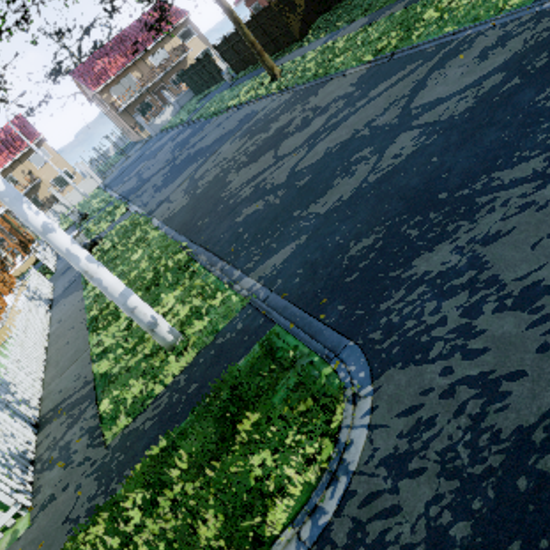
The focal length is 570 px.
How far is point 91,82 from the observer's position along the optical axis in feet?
197

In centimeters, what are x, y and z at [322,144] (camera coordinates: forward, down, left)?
(1194, -287, -107)

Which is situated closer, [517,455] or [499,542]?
[499,542]

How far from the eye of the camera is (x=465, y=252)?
5513mm

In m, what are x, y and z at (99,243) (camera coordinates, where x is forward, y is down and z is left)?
(20.93, -1.28, 6.09)

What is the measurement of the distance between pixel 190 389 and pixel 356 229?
3.03 meters

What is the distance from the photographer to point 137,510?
21.0 ft

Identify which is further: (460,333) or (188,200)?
(188,200)

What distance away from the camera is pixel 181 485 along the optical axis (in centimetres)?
615

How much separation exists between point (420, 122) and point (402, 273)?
12.7 ft

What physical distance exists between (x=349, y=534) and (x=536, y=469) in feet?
4.73

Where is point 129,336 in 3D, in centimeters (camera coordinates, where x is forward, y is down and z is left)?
(1101, 105, 259)

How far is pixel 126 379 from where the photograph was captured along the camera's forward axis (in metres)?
9.38

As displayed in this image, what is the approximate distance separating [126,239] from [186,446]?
13476 millimetres

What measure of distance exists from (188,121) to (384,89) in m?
30.0

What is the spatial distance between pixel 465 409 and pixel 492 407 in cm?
22

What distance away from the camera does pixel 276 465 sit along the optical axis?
5.35 meters

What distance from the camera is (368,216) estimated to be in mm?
7715

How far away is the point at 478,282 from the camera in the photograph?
199 inches

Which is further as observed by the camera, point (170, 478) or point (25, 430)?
point (25, 430)

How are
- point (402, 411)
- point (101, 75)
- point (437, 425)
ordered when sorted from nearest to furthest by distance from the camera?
point (437, 425) → point (402, 411) → point (101, 75)

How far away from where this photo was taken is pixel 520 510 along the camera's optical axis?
11.1 feet

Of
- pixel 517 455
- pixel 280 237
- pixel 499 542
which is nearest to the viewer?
pixel 499 542
